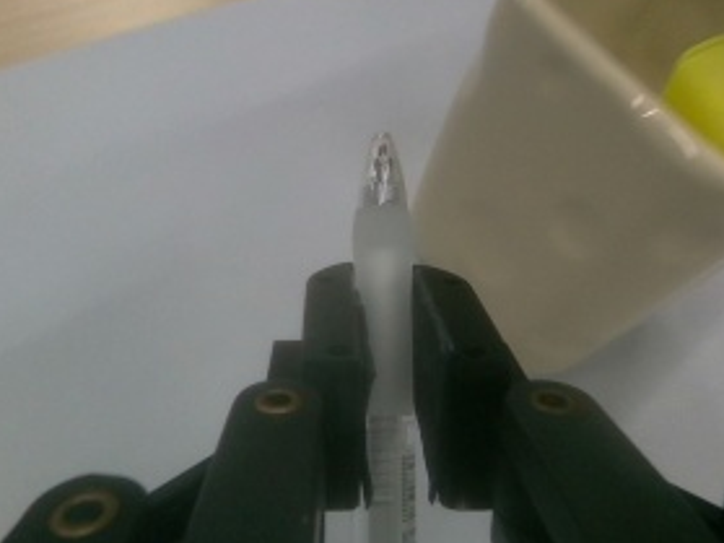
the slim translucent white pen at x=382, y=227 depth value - 0.094 meters.
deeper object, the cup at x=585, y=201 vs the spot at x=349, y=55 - The spot at x=349, y=55.
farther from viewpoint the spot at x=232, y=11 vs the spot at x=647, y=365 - The spot at x=232, y=11.
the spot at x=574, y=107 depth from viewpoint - 0.125 meters.
